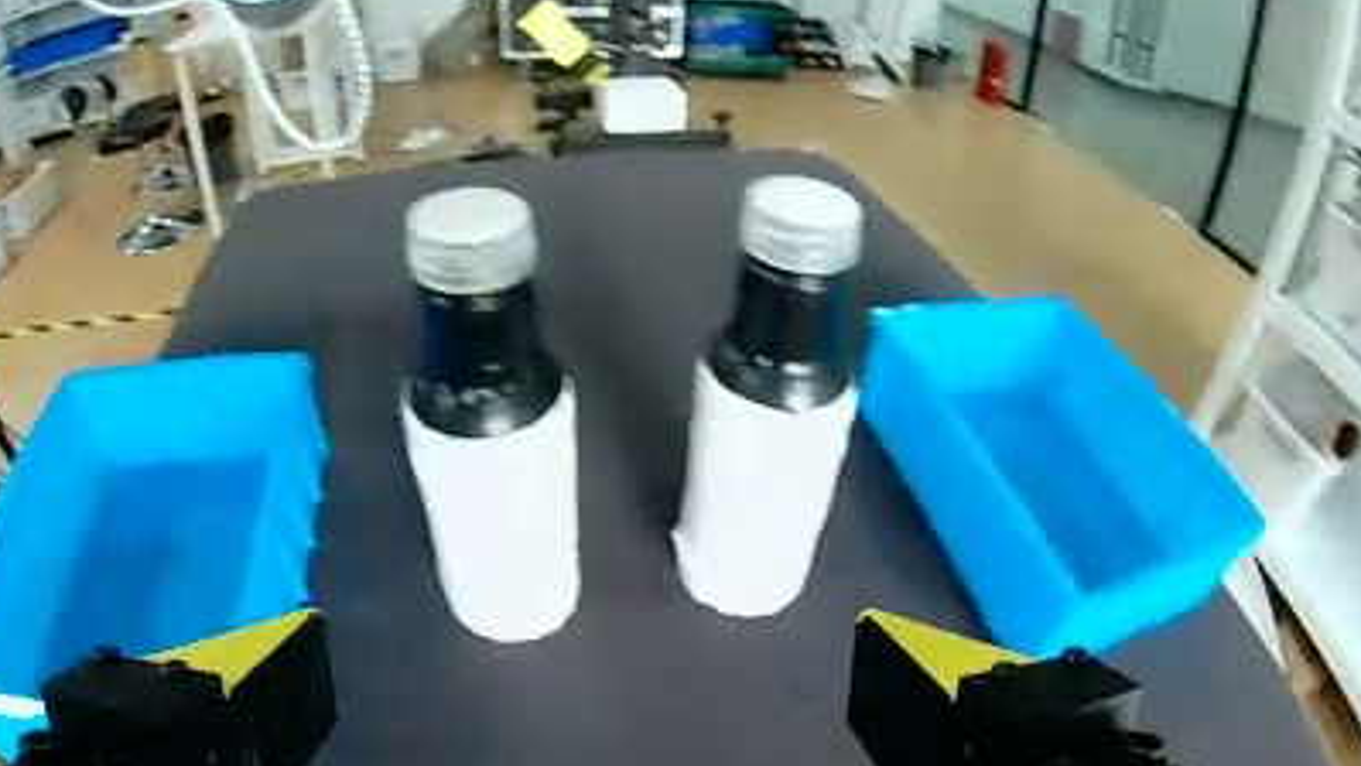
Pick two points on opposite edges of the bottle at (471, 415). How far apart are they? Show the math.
Actual size ≈ 5.9 cm
Opposite edges: (405, 419), (572, 411)
Apparent size = √((572 − 405)² + (419 − 411)²) = 167 px
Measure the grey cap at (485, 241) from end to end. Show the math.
Actual size ≈ 3.9 cm
Opposite edges: (408, 241), (535, 241)
Apparent size = 535 − 408 = 127 px
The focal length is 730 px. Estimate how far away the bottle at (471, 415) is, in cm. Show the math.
Distance = focal length × actual size / apparent size = 730 × 5.9 / 167 = 25.8 cm
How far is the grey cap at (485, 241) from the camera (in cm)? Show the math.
Distance = focal length × actual size / apparent size = 730 × 3.9 / 127 = 22.4 cm
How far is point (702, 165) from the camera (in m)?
0.77
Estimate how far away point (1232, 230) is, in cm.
246.5
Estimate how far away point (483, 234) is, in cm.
21.0
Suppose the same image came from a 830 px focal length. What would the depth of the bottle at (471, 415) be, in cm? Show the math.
Distance = focal length × actual size / apparent size = 830 × 5.9 / 167 = 29.3 cm
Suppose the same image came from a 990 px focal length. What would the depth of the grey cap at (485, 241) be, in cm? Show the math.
Distance = focal length × actual size / apparent size = 990 × 3.9 / 127 = 30.4 cm
